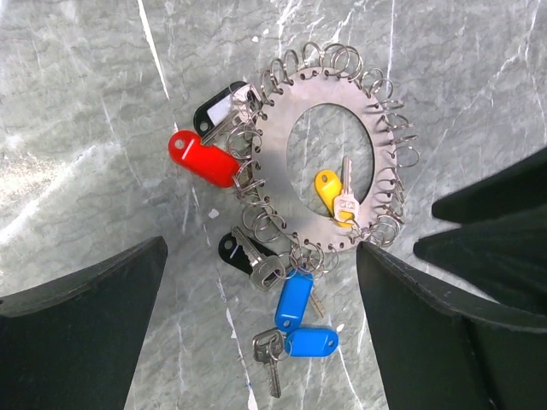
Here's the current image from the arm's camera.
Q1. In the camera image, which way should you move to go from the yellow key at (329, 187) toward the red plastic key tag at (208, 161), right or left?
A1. left

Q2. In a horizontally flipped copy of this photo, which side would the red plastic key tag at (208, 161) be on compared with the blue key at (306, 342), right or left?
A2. right

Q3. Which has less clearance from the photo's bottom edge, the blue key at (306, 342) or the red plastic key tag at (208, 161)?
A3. the blue key

